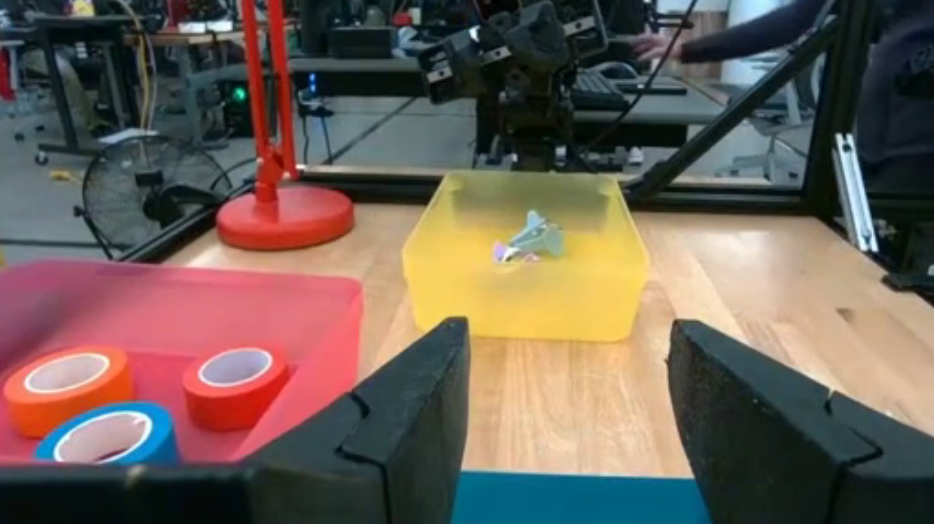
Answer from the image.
Operator: If the end effector travels 10 centimetres straight along where it's pointed, does it stop short of the red tape roll located at (233, 376)?
A) Yes
B) No
Robot: A
Operator: How far must the end effector travel sideways and vertically to aim directly at the red tape roll located at (233, 376)?
A) 19 centimetres to the right; 16 centimetres down
B) 19 centimetres to the left; 16 centimetres up
C) 19 centimetres to the right; 16 centimetres up
D) 19 centimetres to the left; 16 centimetres down
Robot: D
Operator: If the hand keeps moving straight where it points, how far until the fingertips are level with the orange tape roll located at (55, 383)?
A) 12 centimetres
B) 4 centimetres
C) 6 centimetres
D) 21 centimetres
Robot: D
Operator: For the hand to aim right at the blue tape roll located at (103, 436), up or down according to its camera?
A) down
B) up
Robot: A
Operator: sideways and vertical correction to aim the gripper at the orange tape roll located at (55, 383)?
A) 29 centimetres to the left; 15 centimetres down
B) 29 centimetres to the right; 15 centimetres up
C) 29 centimetres to the right; 15 centimetres down
D) 29 centimetres to the left; 15 centimetres up
Robot: A
Operator: In this wrist-cam shot, is the blue tape roll located at (103, 436) on the left or the right side of the fingers?
A) right
B) left
Robot: B
Operator: How far to go forward till I'm level with the blue tape roll located at (103, 436)?
A) 3 centimetres
B) 5 centimetres
C) 16 centimetres
D) 9 centimetres
Robot: C
